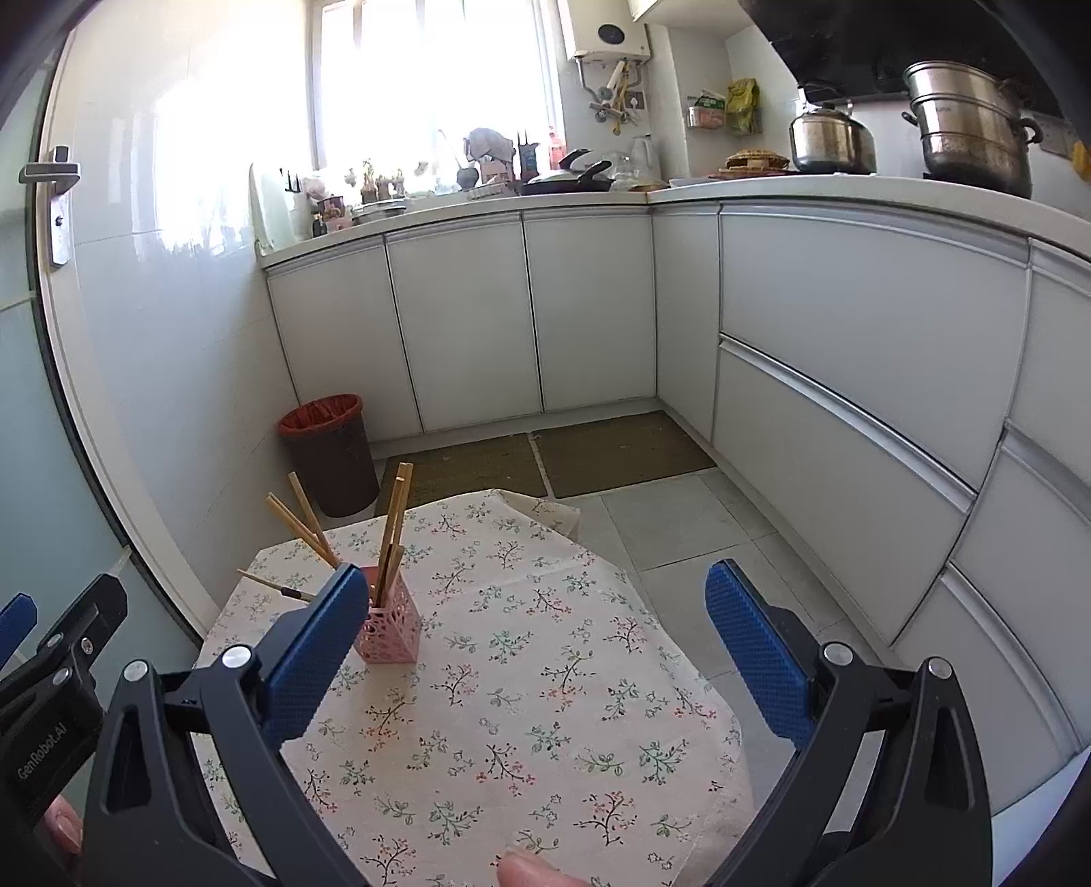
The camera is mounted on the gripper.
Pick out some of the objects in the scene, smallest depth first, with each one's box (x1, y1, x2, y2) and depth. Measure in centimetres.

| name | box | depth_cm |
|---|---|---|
| floral tablecloth | [198, 491, 753, 887] | 37.1 |
| pink plastic basket | [354, 566, 421, 664] | 40.3 |
| wooden chopstick | [376, 463, 413, 604] | 41.5 |
| brown trash can | [278, 394, 379, 517] | 100.6 |
| black frying pan | [521, 149, 612, 195] | 111.3 |
| brown floor mat | [535, 411, 715, 498] | 128.8 |
| brown floor mat | [375, 434, 546, 515] | 130.2 |

